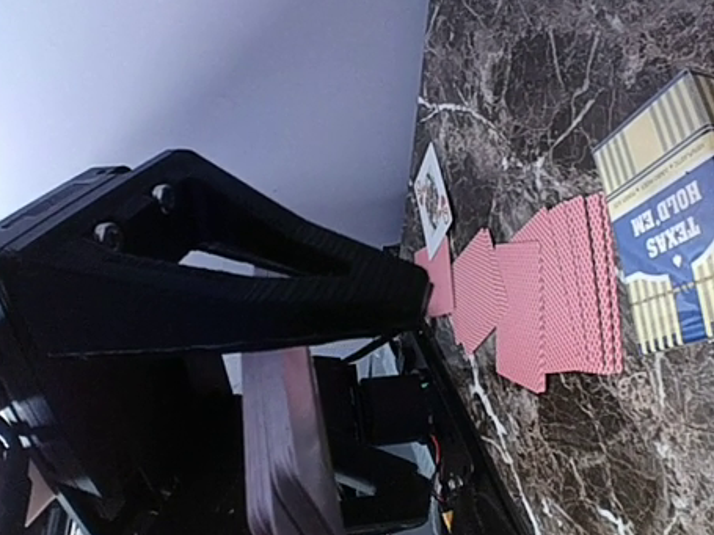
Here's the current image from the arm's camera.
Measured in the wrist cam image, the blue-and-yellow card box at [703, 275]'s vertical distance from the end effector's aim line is 0.4 in up.
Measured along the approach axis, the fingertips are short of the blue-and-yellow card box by 3.0 in.
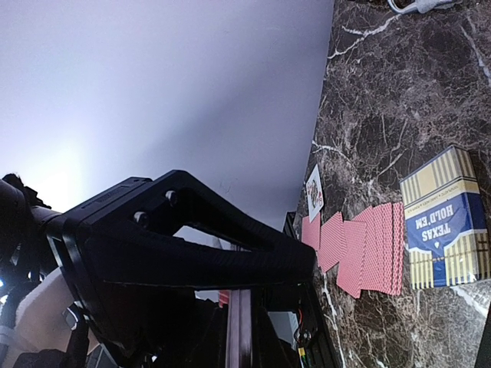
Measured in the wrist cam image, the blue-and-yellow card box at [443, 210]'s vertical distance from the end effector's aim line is 0.4 in up.
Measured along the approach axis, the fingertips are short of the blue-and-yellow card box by 2.2 in.
